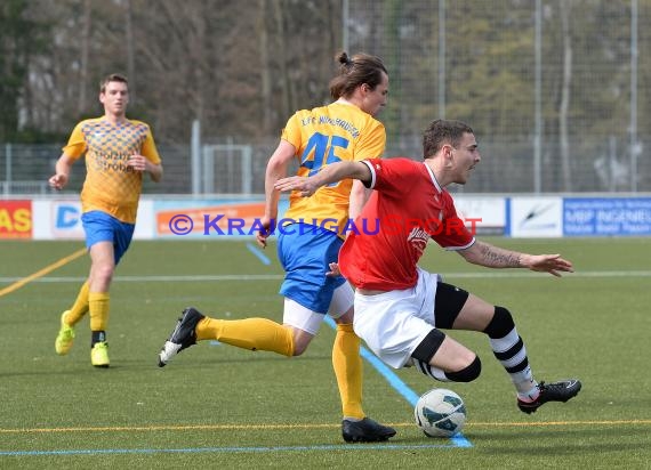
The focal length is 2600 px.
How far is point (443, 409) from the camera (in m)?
13.320
